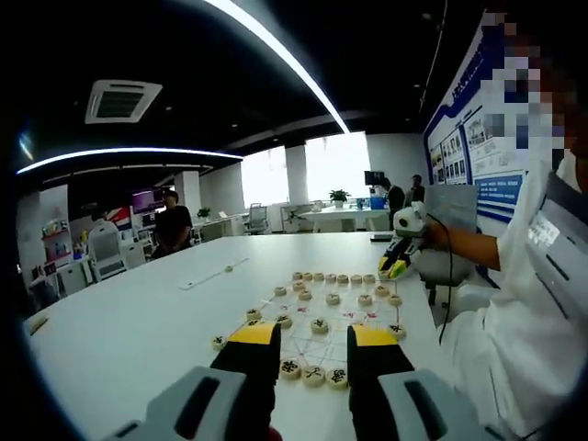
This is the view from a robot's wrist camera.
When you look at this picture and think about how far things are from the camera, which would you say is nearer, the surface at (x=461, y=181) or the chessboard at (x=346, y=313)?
the chessboard at (x=346, y=313)
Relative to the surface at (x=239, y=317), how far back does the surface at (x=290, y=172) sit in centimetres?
478 cm
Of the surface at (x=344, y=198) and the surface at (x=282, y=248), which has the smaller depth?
the surface at (x=282, y=248)
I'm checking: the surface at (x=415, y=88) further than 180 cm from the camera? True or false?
true
